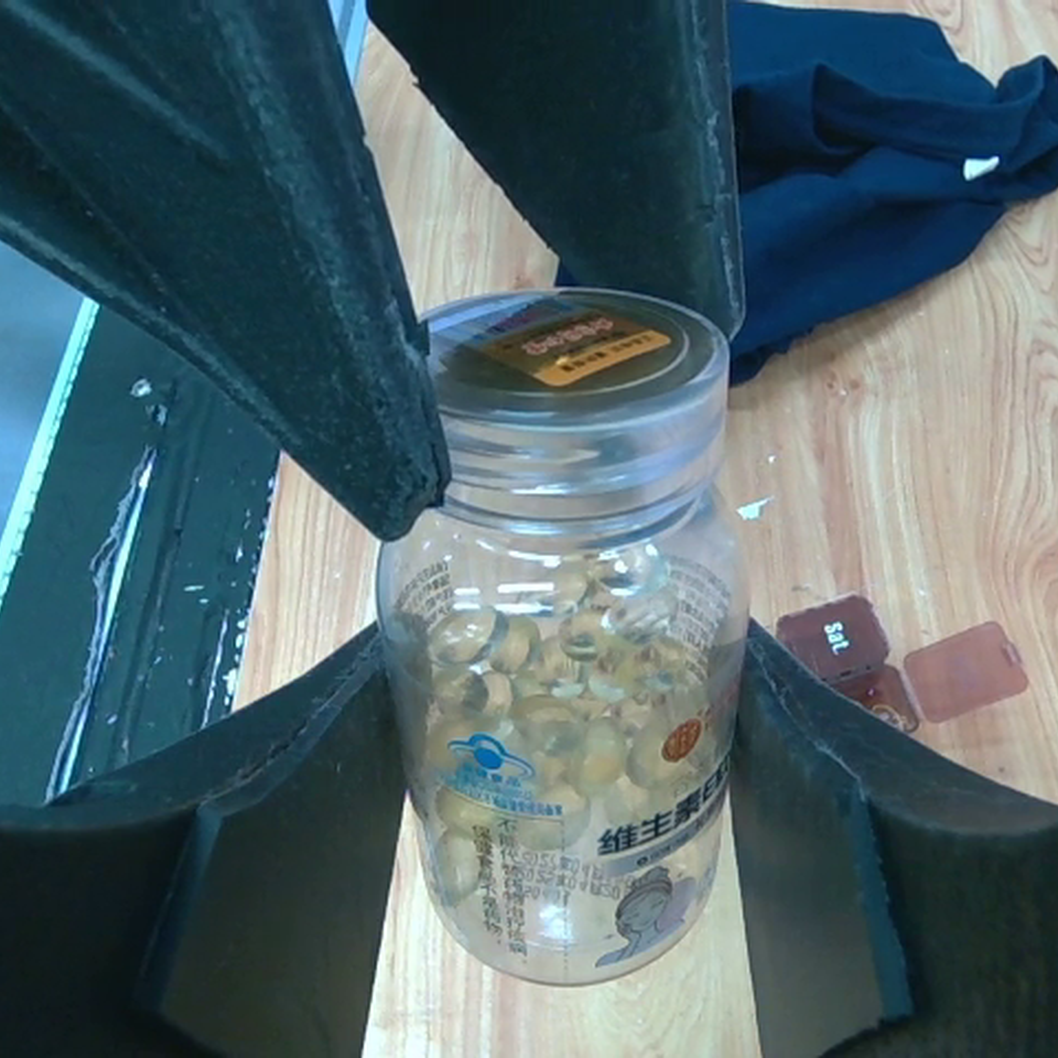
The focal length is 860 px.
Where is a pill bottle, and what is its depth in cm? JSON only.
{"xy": [563, 607], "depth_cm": 9.8}
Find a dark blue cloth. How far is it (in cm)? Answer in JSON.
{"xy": [862, 115], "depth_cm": 39.3}
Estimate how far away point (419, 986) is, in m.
0.311
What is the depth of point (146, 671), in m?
0.372
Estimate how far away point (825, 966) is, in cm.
7.6
